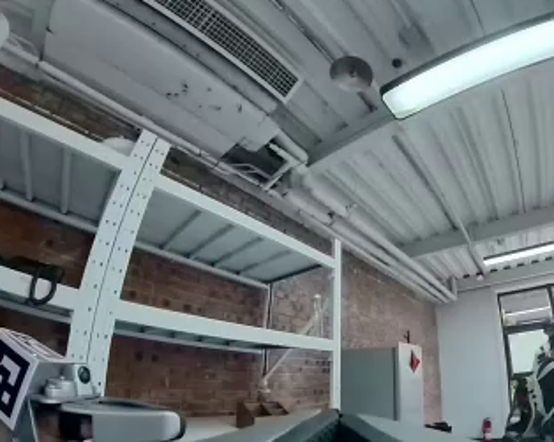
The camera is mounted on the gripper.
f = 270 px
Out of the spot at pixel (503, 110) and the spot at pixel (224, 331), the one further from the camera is the spot at pixel (503, 110).
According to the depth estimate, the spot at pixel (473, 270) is 3.44 m from the camera.
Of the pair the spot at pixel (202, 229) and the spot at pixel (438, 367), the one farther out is the spot at pixel (438, 367).
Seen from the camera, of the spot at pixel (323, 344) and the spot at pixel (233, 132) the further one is the spot at pixel (233, 132).
